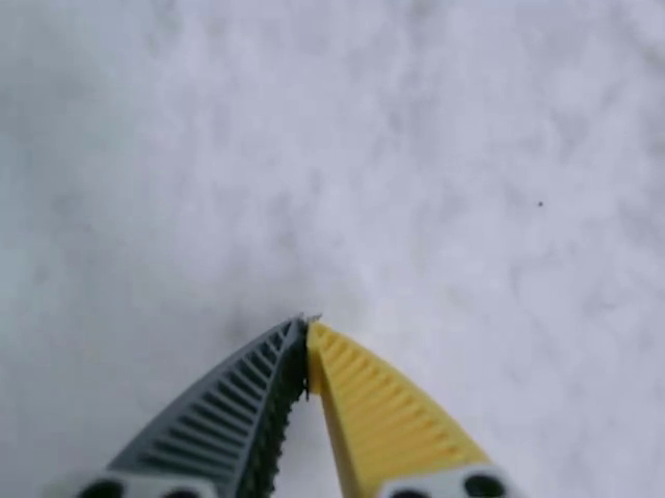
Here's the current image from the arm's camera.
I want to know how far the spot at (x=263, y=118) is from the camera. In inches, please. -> 4.6 in
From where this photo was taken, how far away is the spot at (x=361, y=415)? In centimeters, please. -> 9.4 cm
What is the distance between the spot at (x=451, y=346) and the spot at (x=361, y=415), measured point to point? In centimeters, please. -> 3.8 cm
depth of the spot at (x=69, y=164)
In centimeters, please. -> 12.2 cm
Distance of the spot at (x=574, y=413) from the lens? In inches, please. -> 4.8 in
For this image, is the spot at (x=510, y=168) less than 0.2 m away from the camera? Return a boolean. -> true
